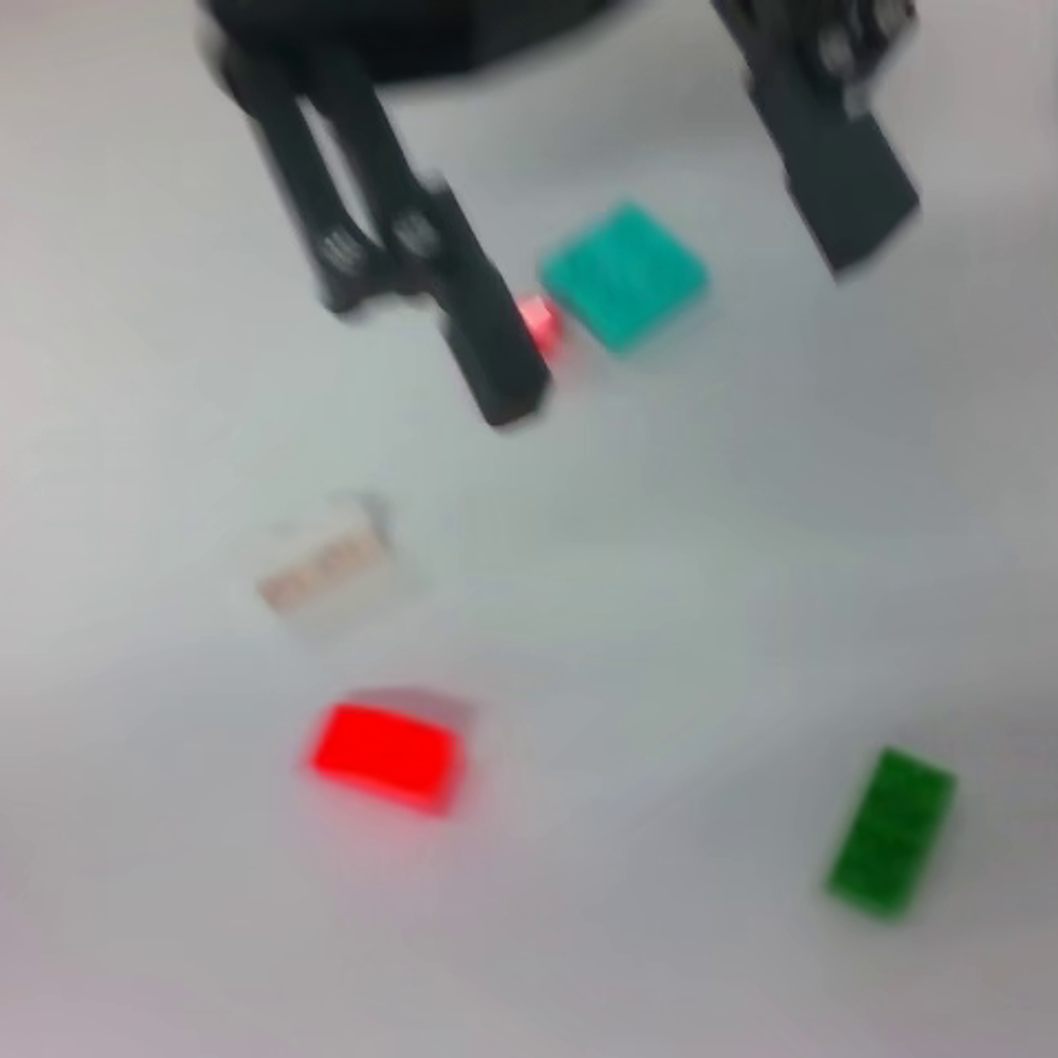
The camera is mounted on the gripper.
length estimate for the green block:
3.5 cm
